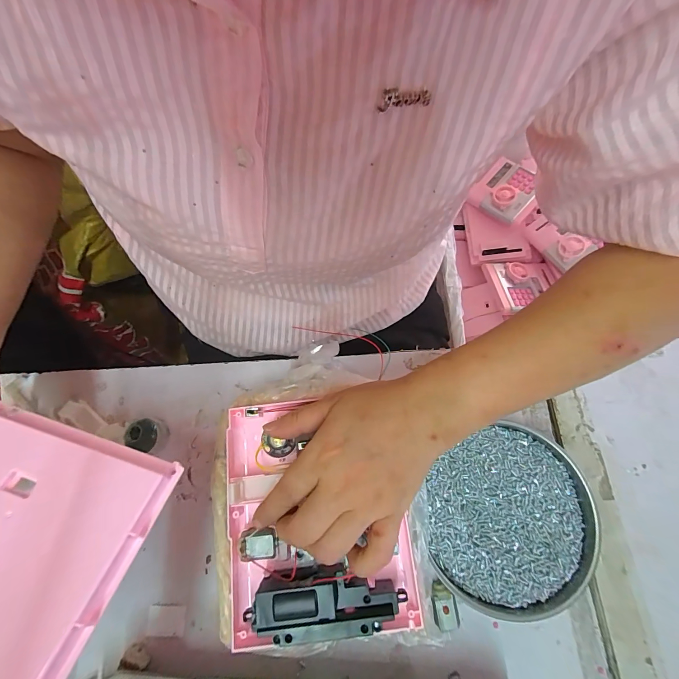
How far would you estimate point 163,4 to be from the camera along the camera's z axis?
0.470 feet

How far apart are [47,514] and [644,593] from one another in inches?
15.63

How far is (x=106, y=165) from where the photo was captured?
190 millimetres

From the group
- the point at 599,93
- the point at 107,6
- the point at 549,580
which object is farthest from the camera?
the point at 549,580

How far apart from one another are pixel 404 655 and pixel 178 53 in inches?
16.01

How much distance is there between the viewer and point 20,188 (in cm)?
27.4

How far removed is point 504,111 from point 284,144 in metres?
0.116

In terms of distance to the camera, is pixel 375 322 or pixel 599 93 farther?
pixel 375 322

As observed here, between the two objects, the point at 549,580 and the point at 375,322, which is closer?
the point at 549,580

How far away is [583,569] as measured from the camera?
249mm

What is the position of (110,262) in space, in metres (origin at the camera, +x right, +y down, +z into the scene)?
(-0.385, -0.129, 0.560)

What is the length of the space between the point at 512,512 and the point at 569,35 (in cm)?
29.9

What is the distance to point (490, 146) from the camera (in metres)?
0.179

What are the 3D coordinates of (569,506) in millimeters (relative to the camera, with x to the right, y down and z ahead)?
(182, 133, 264)

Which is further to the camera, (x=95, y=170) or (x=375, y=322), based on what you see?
(x=375, y=322)

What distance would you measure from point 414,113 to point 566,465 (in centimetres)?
28.2

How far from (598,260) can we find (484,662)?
30.4cm

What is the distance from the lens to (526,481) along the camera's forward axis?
0.267 metres

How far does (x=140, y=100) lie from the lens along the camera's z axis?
0.168 meters

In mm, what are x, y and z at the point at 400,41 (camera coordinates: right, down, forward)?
(28, -136, 152)

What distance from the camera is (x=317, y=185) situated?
0.200 metres

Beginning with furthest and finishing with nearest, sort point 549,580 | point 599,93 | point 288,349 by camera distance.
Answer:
point 288,349 → point 549,580 → point 599,93

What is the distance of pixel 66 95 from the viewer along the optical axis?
6.21 inches
